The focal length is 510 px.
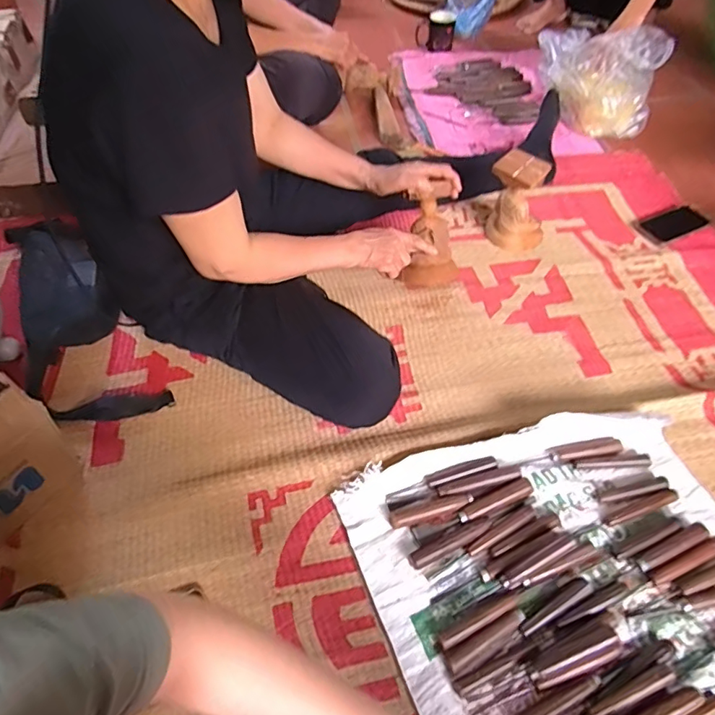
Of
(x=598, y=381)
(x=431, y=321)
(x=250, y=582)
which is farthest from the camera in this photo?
(x=431, y=321)

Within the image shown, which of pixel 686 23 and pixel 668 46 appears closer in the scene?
pixel 668 46

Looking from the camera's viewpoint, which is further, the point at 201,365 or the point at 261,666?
the point at 201,365

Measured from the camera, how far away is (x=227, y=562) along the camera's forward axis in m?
0.651

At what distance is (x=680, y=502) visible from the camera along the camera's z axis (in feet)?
2.259

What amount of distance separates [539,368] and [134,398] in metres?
0.658

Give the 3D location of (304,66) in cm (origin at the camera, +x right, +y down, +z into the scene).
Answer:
(-11.1, -61.0, 106.1)

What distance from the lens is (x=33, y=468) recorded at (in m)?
0.639

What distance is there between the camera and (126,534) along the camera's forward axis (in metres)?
0.675

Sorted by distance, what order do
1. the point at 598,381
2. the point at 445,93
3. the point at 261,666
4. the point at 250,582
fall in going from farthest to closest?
1. the point at 445,93
2. the point at 598,381
3. the point at 250,582
4. the point at 261,666

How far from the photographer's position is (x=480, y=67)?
153.6 centimetres

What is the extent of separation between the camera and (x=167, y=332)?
79.9cm

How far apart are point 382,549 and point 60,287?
0.699m

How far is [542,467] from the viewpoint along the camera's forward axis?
0.728 metres

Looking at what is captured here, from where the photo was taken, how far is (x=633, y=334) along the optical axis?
2.889ft

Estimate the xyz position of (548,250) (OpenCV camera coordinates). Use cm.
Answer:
(38.7, -21.7, 102.4)

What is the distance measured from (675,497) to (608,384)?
0.656ft

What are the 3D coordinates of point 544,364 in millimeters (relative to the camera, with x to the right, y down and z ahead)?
(314, 12, 848)

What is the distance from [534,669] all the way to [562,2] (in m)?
1.953

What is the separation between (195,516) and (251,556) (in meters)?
0.099

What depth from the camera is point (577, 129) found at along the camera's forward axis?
1295 mm

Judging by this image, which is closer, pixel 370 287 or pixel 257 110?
pixel 257 110

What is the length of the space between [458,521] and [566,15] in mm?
1818
